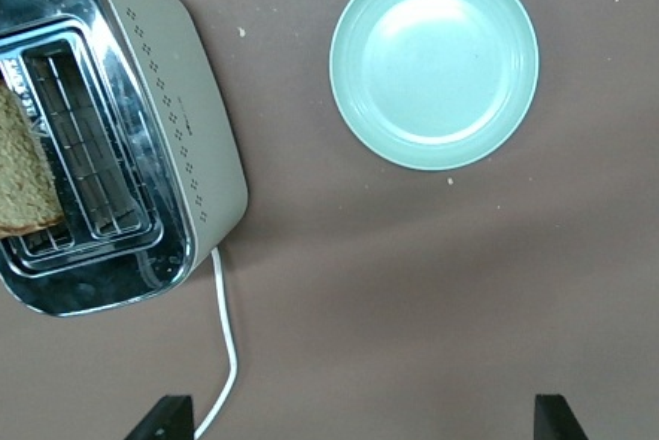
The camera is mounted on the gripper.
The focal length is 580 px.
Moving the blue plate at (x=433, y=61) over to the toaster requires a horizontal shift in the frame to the left.
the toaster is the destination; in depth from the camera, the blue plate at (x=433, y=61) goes closer
